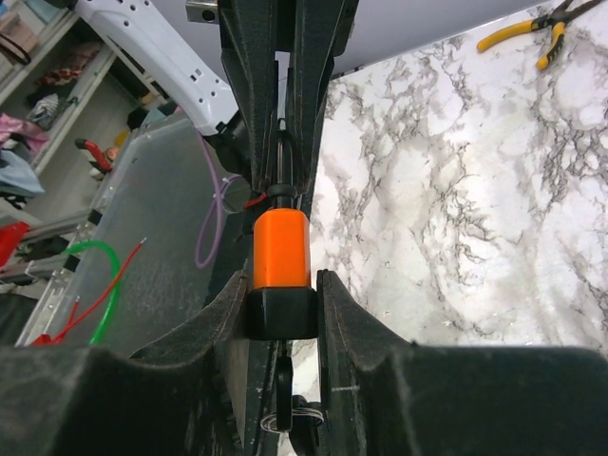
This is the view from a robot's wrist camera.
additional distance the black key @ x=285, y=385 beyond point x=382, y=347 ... 0.041 m
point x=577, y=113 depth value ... 0.428 m
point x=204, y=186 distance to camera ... 0.702 m
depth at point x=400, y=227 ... 0.456 m
